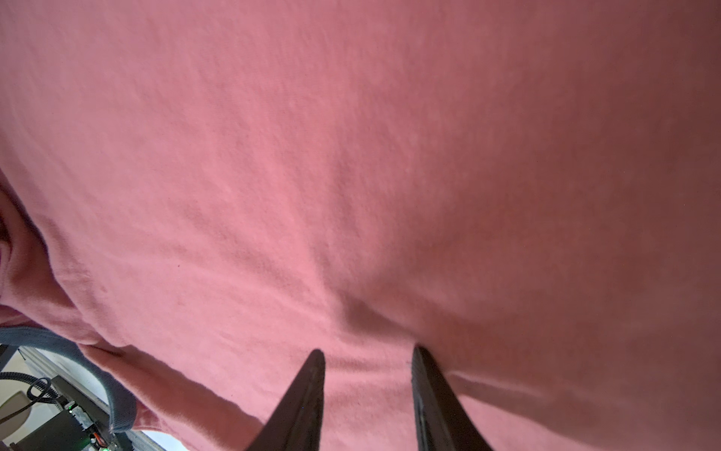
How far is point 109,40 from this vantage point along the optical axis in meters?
0.09

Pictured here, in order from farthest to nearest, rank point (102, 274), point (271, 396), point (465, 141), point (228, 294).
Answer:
point (102, 274), point (271, 396), point (228, 294), point (465, 141)

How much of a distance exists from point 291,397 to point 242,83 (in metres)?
0.09

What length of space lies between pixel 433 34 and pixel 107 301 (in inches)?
11.00

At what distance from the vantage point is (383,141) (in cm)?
6.6

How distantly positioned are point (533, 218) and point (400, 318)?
51 millimetres

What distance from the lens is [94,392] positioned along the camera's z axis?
35.7 cm

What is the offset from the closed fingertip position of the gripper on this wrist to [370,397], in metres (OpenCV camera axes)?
(0.002, 0.023, 0.018)

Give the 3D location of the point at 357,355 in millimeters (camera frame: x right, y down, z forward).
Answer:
(-4, 52, 103)

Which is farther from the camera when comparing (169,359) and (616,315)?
(169,359)

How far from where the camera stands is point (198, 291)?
0.13m

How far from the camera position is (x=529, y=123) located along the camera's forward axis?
0.182 ft

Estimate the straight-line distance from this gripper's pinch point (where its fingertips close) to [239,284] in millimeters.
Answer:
65

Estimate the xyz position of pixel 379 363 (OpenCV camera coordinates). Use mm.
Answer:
(5, 54, 101)

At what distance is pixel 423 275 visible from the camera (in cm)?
8.0

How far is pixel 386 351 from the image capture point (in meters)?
0.10

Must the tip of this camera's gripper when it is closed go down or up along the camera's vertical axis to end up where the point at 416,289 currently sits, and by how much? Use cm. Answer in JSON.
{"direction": "up", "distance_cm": 2.9}

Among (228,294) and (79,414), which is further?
(79,414)

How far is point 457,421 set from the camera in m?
0.06

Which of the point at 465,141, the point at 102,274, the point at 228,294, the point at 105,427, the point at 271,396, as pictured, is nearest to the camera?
the point at 465,141

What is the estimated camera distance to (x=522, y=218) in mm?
65

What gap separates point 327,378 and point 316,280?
0.05 metres

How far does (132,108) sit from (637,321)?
174 millimetres

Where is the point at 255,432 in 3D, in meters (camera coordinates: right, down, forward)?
(-0.081, 0.144, 0.182)

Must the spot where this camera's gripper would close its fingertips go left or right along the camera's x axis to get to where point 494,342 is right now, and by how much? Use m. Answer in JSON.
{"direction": "right", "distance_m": 0.041}

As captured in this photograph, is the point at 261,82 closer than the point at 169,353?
Yes

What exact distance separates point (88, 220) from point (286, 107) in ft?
0.54
